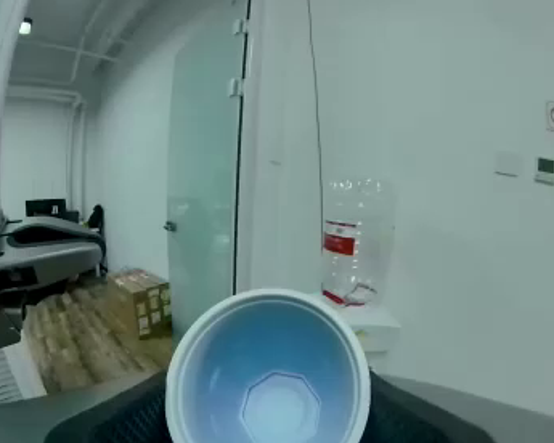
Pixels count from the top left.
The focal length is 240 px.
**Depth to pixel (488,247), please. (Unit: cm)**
about 74.0cm

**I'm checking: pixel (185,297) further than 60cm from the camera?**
yes

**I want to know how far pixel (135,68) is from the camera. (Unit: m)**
about 2.164m

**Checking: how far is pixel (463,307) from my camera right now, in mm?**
about 787mm

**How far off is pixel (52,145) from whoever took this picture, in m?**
about 2.606m

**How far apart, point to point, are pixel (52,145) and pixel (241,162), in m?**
about 3.457m

